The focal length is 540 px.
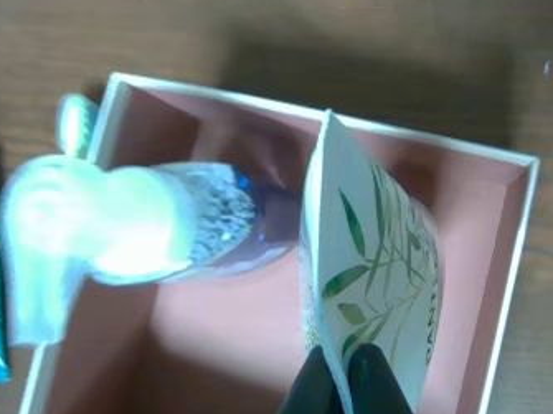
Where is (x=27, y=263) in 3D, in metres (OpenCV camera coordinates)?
(-0.073, 0.017, 0.168)

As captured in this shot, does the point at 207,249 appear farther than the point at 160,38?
No

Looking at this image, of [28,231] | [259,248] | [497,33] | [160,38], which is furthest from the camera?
[160,38]

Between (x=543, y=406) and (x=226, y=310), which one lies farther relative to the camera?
(x=226, y=310)

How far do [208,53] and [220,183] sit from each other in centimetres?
15.0

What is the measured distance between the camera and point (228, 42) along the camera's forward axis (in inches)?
13.42

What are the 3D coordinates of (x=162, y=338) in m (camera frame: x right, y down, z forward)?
(-0.068, 0.080, 0.336)

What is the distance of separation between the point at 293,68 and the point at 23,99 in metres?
0.189

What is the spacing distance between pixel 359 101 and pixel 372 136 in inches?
3.43

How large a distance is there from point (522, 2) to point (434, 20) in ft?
0.165

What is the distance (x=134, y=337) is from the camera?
1.072 ft

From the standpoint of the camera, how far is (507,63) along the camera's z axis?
0.947 feet

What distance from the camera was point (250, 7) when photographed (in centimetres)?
33.8

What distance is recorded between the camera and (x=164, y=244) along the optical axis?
0.204 meters

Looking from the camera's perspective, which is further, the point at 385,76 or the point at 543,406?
the point at 385,76

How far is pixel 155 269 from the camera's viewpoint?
0.211 m

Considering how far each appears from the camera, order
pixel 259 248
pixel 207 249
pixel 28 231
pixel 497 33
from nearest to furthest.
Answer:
pixel 28 231 → pixel 207 249 → pixel 259 248 → pixel 497 33

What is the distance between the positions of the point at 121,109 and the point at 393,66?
6.04 inches

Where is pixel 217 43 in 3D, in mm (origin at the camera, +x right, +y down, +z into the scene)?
(-37, -103, 343)

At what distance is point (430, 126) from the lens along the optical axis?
0.981ft

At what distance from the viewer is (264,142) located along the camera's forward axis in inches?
12.83

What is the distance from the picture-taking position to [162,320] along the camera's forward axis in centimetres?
33.7

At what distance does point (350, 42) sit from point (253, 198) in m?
0.140
